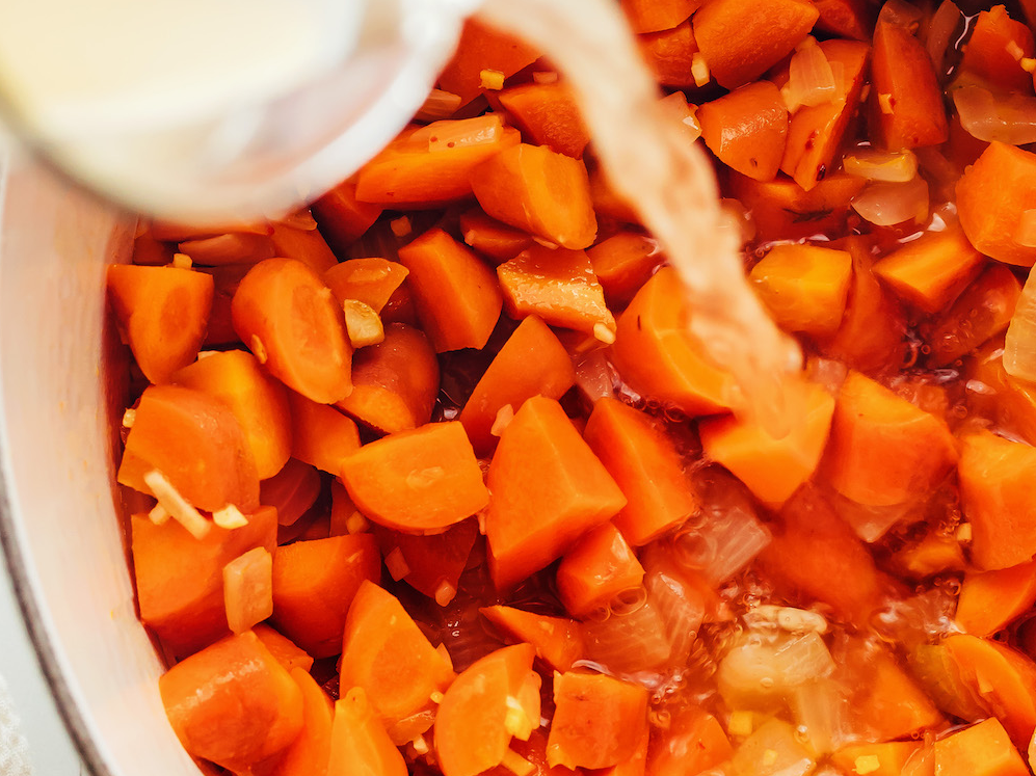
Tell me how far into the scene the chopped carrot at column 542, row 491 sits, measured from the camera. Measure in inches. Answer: 14.5 inches
